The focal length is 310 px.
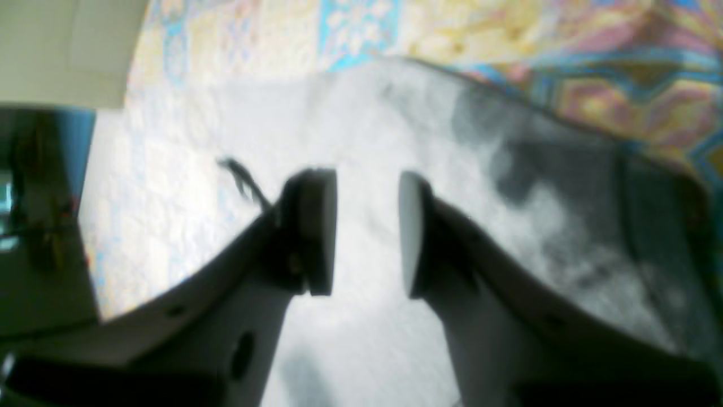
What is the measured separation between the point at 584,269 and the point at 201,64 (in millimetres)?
458

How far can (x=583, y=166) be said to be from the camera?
16.0 cm

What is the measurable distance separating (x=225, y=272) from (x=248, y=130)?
30.7 cm

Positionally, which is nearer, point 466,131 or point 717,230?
point 717,230

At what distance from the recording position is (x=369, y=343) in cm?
25.9

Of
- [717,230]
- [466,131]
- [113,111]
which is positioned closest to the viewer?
[717,230]

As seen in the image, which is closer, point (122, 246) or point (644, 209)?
point (644, 209)

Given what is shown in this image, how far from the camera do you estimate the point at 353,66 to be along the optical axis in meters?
0.250

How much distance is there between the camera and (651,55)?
14.1 cm

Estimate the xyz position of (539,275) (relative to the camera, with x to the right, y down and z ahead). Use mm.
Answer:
(101, 41, 176)

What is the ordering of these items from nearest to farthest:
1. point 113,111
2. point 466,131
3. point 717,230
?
1. point 717,230
2. point 466,131
3. point 113,111

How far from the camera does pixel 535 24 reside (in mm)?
170

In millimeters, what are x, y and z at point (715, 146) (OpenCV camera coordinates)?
(152, -25, 130)

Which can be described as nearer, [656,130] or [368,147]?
[656,130]

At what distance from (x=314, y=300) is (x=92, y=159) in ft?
2.741

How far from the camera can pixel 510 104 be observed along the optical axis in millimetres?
180

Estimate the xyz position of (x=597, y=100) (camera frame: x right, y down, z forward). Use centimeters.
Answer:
(11.9, -5.2, 15.4)

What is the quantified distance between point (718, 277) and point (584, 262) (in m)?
0.049

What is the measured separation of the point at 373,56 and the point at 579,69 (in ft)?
0.452

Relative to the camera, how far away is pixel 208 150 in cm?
40.5

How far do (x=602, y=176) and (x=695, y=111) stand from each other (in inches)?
1.68

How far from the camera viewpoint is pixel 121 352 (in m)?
0.046

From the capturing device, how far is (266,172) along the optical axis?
0.328 metres
